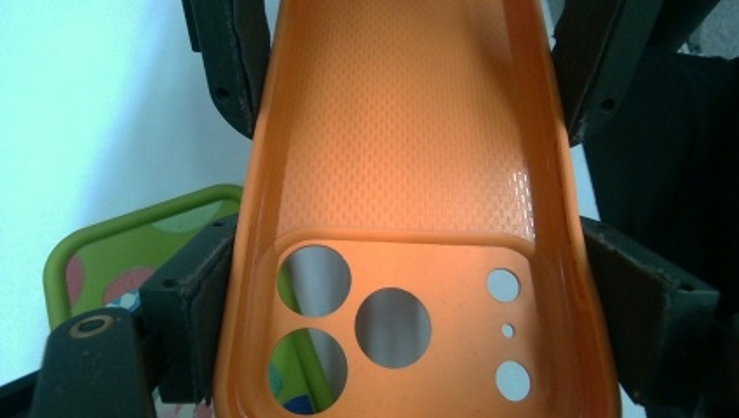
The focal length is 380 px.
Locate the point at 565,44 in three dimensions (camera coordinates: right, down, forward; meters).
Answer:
(0.049, -0.042, 0.095)

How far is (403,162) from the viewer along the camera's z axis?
88mm

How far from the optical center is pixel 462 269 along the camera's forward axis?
0.08m

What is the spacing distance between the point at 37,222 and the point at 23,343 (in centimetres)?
4.5

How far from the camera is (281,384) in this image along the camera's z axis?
0.397 ft

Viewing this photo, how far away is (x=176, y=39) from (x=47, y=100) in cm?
6.1

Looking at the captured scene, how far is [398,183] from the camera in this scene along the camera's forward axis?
86mm

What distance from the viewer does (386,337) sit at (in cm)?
13.6

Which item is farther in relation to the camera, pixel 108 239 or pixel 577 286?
pixel 108 239

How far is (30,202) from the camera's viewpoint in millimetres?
146

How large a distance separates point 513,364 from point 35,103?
8.72 inches

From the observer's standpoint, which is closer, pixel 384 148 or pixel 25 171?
pixel 384 148

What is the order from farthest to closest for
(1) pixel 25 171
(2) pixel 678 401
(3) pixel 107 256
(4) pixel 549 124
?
(1) pixel 25 171 → (3) pixel 107 256 → (4) pixel 549 124 → (2) pixel 678 401

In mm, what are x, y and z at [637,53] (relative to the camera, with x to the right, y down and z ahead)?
(58, -34, 82)

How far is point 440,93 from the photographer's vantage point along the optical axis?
95mm

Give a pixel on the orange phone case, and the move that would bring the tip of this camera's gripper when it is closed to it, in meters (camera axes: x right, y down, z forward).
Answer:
(396, 148), offset (-0.003, -0.022, -0.024)

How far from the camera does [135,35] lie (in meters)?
0.18

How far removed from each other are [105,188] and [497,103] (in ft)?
0.49
